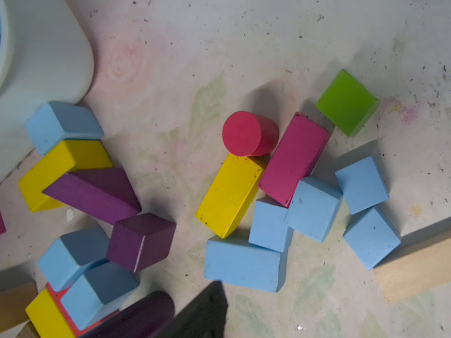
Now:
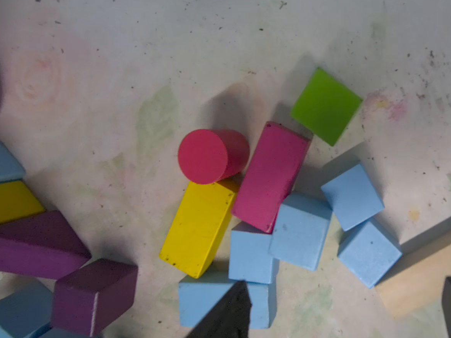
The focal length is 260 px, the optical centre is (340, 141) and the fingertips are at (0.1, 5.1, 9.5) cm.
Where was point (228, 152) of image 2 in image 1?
[262, 133]
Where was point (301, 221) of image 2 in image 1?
[315, 198]
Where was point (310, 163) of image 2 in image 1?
[329, 153]
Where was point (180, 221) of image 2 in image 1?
[216, 187]
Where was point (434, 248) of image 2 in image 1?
[431, 242]
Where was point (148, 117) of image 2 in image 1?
[201, 101]
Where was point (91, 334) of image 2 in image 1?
[134, 270]
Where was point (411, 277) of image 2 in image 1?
[407, 265]
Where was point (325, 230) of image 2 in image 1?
[334, 209]
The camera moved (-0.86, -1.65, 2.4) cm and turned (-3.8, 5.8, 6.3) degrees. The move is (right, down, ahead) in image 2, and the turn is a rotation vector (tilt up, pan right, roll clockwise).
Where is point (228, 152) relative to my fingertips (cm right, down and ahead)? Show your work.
Same point in image 1: (262, 133)
Lens distortion: small
Without the rotation = (262, 133) rotated by (3.8, -5.8, -6.3) degrees = (231, 126)
Disparity in y = 126 - 152 = -26 px
Pixels from centre = 126 - 141 = -15 px
Depth = (focal length · move down - pixels from centre · move ahead) / disparity = (260 · (-1.65) - (-15) · 2.4) / (-26) = (-429 - (-36)) / (-26) = -393 / (-26) = 15.1 cm
Right of the camera = (x - centre x) · depth / focal length = (228 - 340) · 15.1 / 260 = -6.5 cm
Down from the camera = (y - centre y) · depth / focal length = (152 - 141) · 15.1 / 260 = 0.6 cm
Offset = (right, down, depth) - fingertips = (-6.5, 0.6, 15.1) - (0.1, 5.1, 9.5) = (-6.6, -4.5, 5.6) cm
Would closing now pinch that exact spot? no
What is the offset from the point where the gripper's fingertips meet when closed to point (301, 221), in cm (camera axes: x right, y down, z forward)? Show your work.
Same point in image 1: (315, 198)
Lens distortion: small
Without the rotation = (315, 198) rotated by (3.8, -5.8, -6.3) degrees = (294, 185)
Disparity in y = 185 - 221 = -36 px
Pixels from centre = 185 - 141 = 44 px
Depth = (focal length · move down - pixels from centre · move ahead) / disparity = (260 · (-1.65) - 44 · 2.4) / (-36) = (-429 - 105.6) / (-36) = -534.6 / (-36) = 14.9 cm
Right of the camera ≈ -2.2 cm
Down from the camera ≈ 4.3 cm
Offset = (right, down, depth) - fingertips = (-2.2, 4.3, 14.9) - (0.1, 5.1, 9.5) = (-2.3, -0.8, 5.4) cm
Would closing now pinch that exact spot? no
